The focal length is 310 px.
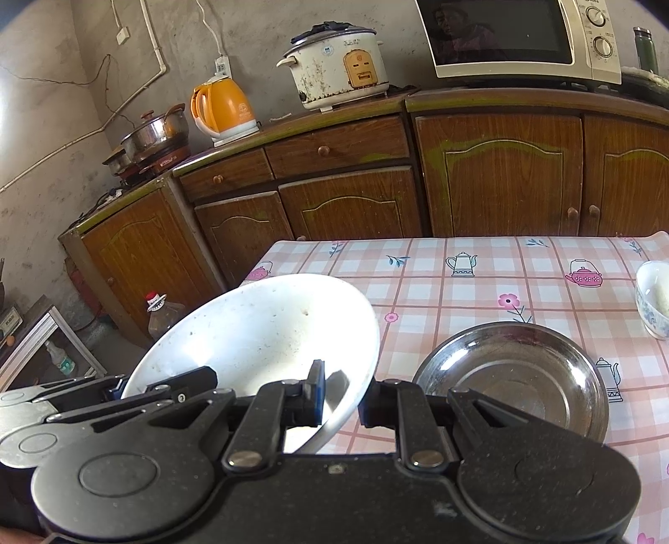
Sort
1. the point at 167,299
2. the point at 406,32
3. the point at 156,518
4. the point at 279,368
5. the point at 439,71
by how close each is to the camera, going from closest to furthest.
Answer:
the point at 156,518 < the point at 279,368 < the point at 439,71 < the point at 406,32 < the point at 167,299

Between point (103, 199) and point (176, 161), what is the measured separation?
43.5 cm

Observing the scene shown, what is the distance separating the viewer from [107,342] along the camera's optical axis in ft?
4.663

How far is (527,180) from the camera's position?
539mm

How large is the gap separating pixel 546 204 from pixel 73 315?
2273 mm

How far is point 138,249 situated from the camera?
3.087ft

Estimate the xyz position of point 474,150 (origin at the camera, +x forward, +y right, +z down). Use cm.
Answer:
(55.1, 28.9, -29.9)

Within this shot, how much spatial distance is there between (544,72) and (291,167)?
66.3 centimetres

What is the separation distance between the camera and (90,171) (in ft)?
4.749

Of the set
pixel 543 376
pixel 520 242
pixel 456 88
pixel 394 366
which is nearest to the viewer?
pixel 543 376

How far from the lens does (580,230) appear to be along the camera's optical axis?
1.772 ft

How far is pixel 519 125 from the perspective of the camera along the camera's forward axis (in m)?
0.474

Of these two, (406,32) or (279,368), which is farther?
(406,32)

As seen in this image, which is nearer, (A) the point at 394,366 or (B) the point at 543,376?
(B) the point at 543,376

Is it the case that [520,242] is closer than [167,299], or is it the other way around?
[520,242]

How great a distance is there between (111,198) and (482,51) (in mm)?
1445

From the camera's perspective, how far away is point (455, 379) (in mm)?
313

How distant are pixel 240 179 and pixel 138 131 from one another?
21.64 inches

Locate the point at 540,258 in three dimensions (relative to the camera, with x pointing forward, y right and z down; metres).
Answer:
(0.427, 0.333, -0.058)

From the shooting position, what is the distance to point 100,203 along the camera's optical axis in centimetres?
102.8

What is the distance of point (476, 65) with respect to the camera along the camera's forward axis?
0.482 metres

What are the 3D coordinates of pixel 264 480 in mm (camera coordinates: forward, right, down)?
(51, -14, 35)

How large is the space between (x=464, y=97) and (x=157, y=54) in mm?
1522
